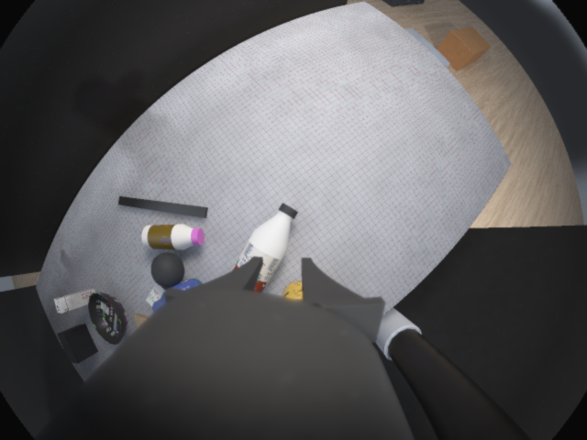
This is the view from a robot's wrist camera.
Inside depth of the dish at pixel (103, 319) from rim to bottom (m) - 0.037 m
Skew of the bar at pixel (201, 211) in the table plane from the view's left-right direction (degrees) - 8 deg
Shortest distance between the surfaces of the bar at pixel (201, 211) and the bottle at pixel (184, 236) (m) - 0.019 m
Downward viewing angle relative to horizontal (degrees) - 88 deg
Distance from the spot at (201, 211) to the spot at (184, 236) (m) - 0.058 m
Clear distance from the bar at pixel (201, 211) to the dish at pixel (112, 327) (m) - 0.215 m
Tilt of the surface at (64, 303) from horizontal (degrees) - 89 deg
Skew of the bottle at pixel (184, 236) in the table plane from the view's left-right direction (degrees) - 2 deg
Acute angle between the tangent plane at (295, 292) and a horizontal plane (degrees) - 90 deg
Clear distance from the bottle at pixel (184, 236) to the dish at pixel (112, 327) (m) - 0.185 m
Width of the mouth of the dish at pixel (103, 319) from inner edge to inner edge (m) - 0.132 m
